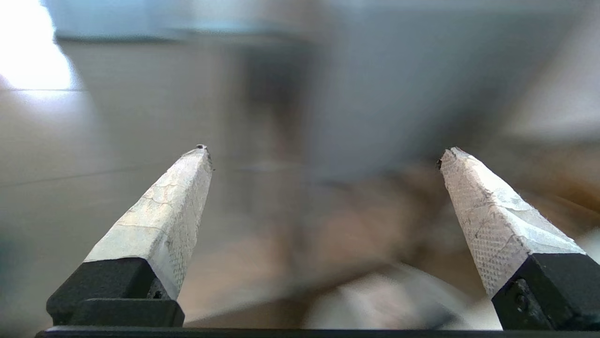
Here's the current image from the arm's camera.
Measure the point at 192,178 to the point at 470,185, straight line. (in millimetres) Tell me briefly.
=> Looks like 99 mm.
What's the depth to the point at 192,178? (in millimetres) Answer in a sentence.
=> It's about 109 mm away.
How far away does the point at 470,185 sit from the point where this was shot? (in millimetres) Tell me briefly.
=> Depth: 106 mm.
